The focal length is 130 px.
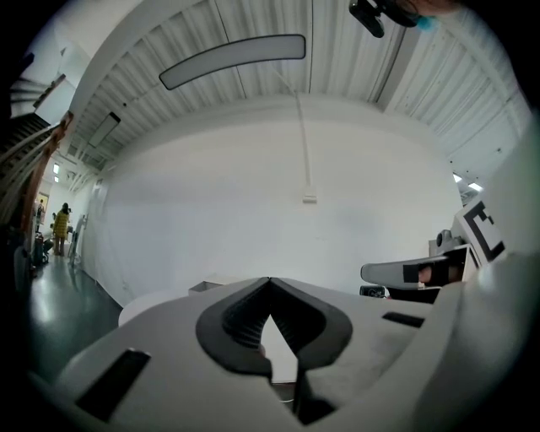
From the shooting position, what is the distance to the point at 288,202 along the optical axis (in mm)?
803

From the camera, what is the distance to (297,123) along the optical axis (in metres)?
0.966

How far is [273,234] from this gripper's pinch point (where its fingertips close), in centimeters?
65.9

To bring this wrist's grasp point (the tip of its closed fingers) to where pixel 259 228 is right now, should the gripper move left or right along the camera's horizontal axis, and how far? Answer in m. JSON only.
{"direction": "left", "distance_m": 0.076}

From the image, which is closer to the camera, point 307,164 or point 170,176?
point 307,164

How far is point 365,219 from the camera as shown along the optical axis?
2.371ft

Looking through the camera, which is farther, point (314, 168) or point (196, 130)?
point (196, 130)

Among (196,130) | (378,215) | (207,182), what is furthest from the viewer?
(196,130)

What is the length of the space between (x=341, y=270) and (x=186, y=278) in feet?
3.356

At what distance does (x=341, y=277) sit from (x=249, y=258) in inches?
22.36

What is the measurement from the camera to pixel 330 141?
889 millimetres

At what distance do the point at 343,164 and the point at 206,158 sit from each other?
1112 mm

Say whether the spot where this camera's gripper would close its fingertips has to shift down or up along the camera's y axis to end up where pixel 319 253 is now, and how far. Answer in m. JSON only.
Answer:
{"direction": "down", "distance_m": 0.169}

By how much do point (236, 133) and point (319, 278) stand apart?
1294 millimetres

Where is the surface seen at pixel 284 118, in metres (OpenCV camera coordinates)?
(0.132, -0.897, 0.998)

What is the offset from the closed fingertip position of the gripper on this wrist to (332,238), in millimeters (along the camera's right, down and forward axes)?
(366, 82, 613)

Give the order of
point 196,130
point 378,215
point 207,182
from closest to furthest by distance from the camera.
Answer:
1. point 378,215
2. point 207,182
3. point 196,130

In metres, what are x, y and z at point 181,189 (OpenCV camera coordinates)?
(-0.740, -0.224, 0.931)

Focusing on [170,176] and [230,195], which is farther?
[170,176]

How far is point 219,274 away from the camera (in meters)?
0.712

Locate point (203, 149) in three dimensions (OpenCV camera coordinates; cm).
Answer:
(-60.7, -60.7, 100.9)

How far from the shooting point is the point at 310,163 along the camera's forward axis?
85.6 cm

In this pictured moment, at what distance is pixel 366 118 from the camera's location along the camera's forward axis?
927 mm

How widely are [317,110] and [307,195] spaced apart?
3.208 feet

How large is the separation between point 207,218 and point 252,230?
13.31 inches

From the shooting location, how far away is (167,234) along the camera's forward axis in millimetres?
851

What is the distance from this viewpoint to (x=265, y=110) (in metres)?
1.055
